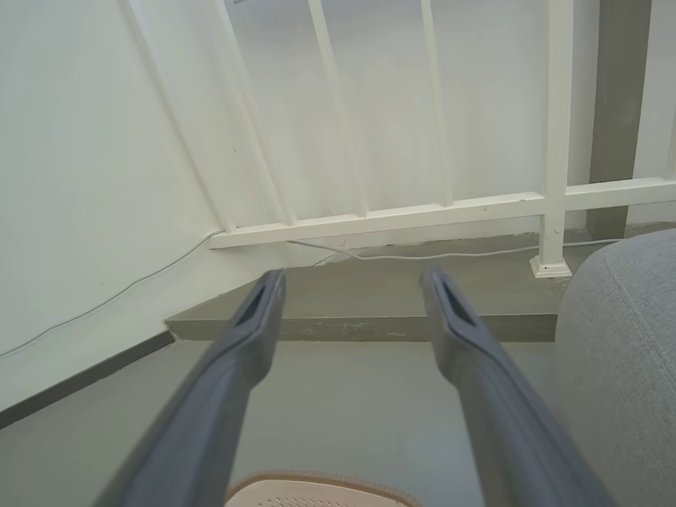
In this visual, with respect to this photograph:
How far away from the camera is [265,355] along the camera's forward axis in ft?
0.287

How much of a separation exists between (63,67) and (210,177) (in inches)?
14.34

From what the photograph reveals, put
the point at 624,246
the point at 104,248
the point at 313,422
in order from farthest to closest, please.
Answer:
the point at 104,248 > the point at 313,422 > the point at 624,246

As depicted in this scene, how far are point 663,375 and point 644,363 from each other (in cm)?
1.9

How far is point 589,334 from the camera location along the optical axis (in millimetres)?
345

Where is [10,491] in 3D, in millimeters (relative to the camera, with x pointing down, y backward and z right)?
(489, -666, -673)

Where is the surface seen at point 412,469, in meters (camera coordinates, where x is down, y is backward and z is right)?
(0.335, -0.525, 0.117)

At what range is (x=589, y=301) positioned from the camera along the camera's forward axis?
36.2 centimetres

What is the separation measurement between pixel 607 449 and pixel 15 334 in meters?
1.132

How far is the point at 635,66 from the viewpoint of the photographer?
25.55 inches

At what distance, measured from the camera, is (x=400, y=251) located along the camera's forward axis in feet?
3.217

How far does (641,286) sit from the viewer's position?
1.021 ft

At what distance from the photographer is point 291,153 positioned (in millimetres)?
992

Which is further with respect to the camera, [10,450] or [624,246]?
[10,450]

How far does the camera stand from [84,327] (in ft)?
2.872

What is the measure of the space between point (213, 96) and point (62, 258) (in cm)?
52.9

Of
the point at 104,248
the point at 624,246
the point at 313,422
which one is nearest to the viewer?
the point at 624,246

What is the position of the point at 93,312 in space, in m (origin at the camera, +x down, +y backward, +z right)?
(0.152, -0.873, -0.628)

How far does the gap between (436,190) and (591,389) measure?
2.248ft

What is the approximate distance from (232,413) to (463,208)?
2.319 ft

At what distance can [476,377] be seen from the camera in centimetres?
7.3

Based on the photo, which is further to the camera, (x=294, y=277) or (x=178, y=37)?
(x=294, y=277)
